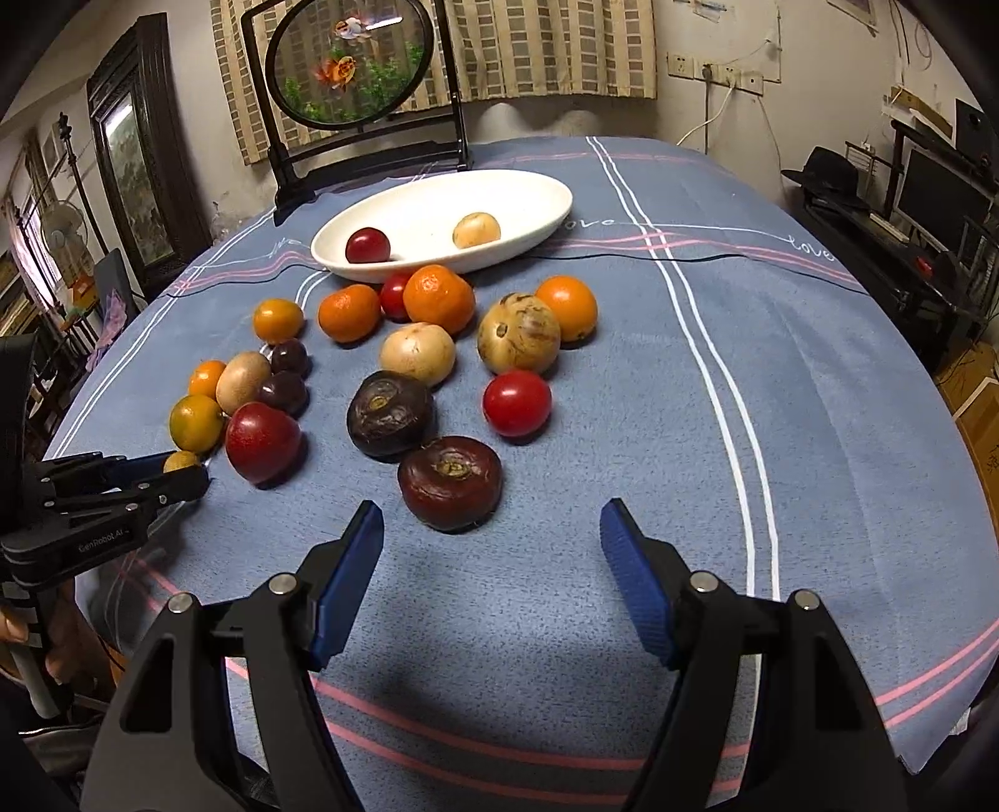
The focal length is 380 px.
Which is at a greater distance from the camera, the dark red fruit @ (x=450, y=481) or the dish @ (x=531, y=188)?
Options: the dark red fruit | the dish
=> the dish
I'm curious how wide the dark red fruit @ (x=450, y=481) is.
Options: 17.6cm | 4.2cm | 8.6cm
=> 4.2cm
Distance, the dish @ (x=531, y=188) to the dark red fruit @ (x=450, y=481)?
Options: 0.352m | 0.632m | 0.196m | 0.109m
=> 0.352m
